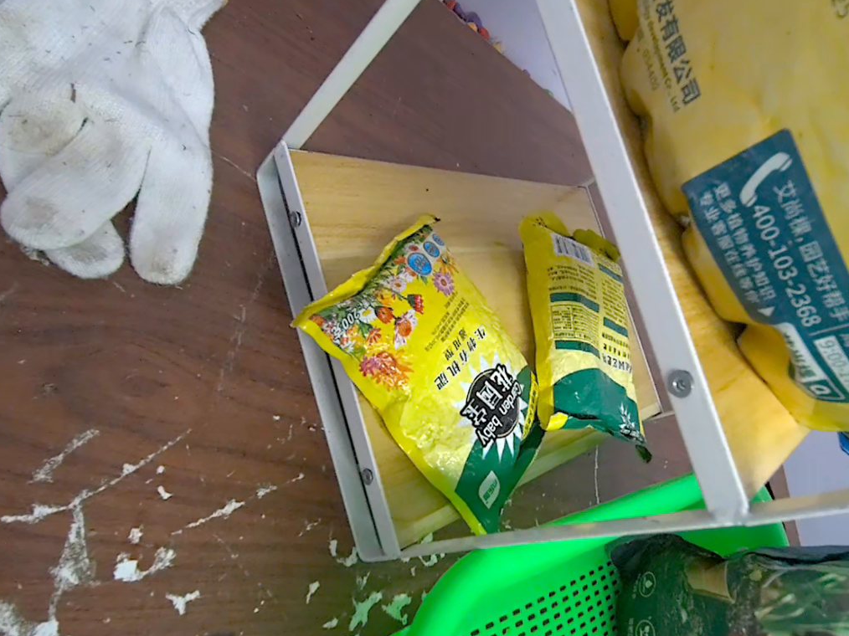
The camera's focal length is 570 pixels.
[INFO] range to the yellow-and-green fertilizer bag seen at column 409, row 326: 27.6 centimetres
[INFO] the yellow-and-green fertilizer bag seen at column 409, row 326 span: 13.7 centimetres
